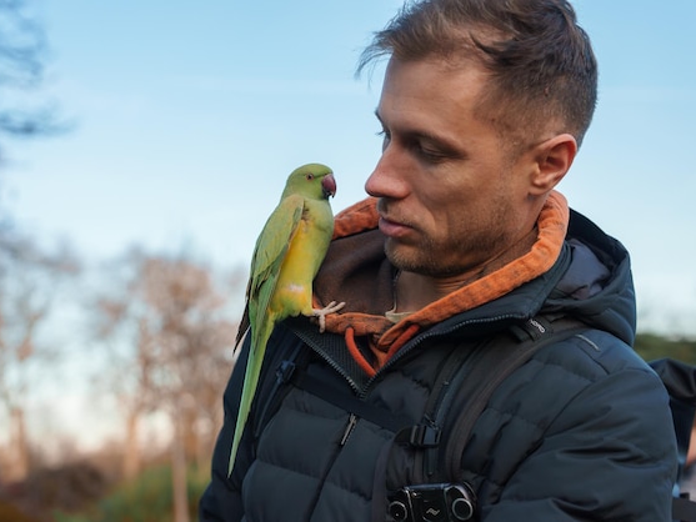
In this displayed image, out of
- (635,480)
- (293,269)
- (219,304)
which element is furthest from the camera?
(219,304)

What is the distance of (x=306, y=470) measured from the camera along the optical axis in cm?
183

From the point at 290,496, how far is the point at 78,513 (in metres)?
15.2

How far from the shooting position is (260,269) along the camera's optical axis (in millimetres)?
2698

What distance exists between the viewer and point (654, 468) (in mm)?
1510

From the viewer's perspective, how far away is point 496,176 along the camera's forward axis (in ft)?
5.72

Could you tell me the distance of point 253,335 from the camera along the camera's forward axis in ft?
7.65

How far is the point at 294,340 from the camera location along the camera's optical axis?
220 cm

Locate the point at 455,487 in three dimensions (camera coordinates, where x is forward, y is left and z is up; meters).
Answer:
(1.54, -0.21, -0.45)

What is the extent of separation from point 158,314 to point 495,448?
597 inches

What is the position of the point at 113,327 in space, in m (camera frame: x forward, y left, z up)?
(25.48, 7.69, -2.19)

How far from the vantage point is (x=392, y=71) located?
5.89ft

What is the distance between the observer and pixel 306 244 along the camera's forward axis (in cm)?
259

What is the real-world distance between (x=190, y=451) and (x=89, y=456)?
25.9ft

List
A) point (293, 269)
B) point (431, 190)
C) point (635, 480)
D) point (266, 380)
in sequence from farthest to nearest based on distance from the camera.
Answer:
point (293, 269) → point (266, 380) → point (431, 190) → point (635, 480)

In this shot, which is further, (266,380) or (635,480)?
(266,380)

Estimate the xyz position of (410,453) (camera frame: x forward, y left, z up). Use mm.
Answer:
(1658, -134, -413)

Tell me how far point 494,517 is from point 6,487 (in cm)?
2117

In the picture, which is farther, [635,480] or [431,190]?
[431,190]

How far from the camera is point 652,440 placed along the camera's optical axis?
5.03 feet

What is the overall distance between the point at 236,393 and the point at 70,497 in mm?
20335

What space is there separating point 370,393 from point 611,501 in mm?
590

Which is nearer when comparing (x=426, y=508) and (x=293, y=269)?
(x=426, y=508)
